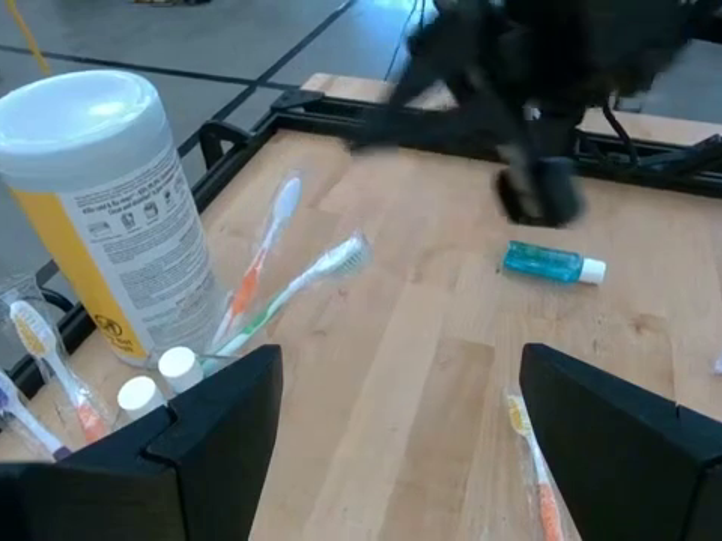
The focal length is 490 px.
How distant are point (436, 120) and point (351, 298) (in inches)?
9.59

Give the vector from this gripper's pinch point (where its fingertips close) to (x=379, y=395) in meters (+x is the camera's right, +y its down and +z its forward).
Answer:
(0.006, 0.079, 0.275)

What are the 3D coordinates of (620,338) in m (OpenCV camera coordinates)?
(0.221, 0.058, 0.415)

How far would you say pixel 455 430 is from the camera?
0.362 meters

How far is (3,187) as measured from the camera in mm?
2088

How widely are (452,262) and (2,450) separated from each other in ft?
1.347

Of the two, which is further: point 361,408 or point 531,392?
point 361,408

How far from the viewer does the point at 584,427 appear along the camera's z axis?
0.267ft

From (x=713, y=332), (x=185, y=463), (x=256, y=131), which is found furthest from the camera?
(x=256, y=131)

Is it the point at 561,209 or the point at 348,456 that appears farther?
the point at 348,456

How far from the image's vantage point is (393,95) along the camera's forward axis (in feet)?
0.812

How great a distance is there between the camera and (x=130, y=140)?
0.283m

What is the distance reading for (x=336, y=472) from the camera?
0.343 meters

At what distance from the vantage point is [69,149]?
266 millimetres

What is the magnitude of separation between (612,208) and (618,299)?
139mm

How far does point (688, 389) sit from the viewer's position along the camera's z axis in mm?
378

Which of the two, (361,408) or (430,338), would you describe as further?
(430,338)

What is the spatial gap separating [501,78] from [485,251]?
27.3 cm

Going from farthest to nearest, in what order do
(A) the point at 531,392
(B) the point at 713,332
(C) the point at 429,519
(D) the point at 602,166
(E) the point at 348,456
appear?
(D) the point at 602,166 → (B) the point at 713,332 → (E) the point at 348,456 → (C) the point at 429,519 → (A) the point at 531,392

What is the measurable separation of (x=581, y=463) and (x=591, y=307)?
39.6cm

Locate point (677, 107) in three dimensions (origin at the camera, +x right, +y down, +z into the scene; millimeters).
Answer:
(1470, -758, 2268)

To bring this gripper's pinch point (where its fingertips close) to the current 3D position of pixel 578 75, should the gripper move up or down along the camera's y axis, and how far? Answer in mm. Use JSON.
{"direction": "up", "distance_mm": 112}

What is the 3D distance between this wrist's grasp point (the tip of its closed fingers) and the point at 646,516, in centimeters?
5.4

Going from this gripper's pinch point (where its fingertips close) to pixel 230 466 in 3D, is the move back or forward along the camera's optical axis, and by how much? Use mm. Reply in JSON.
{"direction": "back", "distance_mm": 34}

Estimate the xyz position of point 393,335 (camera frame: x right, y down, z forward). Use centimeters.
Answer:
(2.8, 5.7, 42.6)

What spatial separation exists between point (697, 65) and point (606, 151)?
2638 mm

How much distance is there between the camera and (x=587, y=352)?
0.407 m
